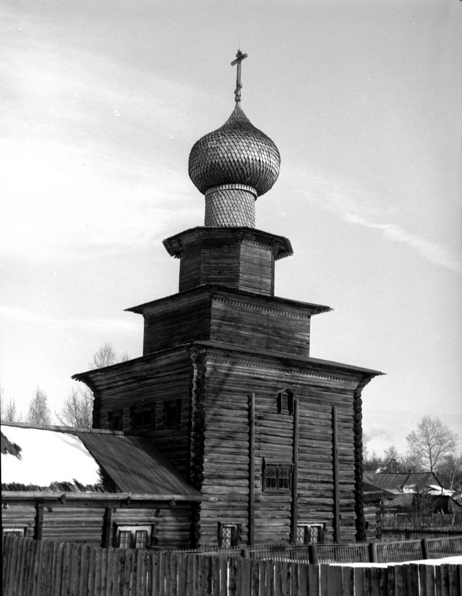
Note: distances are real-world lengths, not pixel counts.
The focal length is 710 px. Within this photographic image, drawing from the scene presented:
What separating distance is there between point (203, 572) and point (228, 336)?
1446 cm

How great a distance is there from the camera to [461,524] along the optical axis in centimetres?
4062

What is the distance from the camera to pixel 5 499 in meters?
17.2

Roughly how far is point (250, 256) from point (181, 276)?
272cm

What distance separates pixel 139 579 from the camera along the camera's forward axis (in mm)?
10391

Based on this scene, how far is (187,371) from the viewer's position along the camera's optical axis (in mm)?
22391

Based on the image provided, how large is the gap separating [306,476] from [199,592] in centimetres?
1391

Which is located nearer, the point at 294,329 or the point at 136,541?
the point at 136,541

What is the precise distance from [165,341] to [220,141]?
7.98 meters

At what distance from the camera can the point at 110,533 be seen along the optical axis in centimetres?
1900

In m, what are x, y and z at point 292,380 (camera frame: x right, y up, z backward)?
(2.06, -2.79, -23.81)

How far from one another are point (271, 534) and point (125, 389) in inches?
291

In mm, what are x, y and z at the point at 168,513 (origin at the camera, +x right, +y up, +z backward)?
(-1791, -6147, -20203)

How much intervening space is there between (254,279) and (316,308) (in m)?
2.57

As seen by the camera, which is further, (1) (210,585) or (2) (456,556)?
(2) (456,556)

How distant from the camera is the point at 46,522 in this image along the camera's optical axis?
712 inches

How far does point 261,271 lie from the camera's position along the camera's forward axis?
1021 inches

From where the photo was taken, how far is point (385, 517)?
46.0 m

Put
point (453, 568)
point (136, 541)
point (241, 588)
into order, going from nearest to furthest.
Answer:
point (453, 568)
point (241, 588)
point (136, 541)

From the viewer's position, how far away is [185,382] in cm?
2236

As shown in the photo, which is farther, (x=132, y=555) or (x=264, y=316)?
(x=264, y=316)

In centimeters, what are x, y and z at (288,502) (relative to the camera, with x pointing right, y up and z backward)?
(184, -652, -2255)

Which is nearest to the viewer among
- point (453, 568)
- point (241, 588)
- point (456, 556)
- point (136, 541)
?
point (453, 568)
